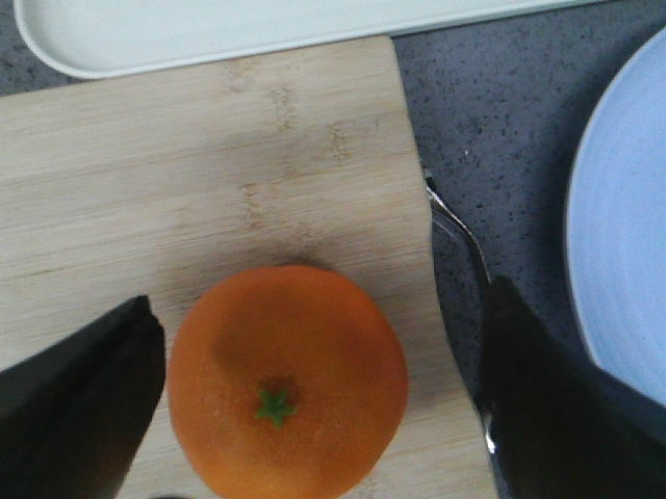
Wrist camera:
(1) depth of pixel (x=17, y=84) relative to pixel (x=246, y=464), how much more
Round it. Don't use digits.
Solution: seven centimetres
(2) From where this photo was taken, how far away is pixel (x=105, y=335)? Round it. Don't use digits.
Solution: nine centimetres
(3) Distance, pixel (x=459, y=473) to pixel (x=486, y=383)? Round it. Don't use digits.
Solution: eleven centimetres
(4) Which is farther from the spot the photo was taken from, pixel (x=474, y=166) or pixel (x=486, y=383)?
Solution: pixel (x=474, y=166)
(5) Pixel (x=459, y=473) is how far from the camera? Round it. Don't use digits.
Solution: nineteen centimetres
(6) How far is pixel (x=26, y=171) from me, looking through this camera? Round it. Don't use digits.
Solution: twenty centimetres
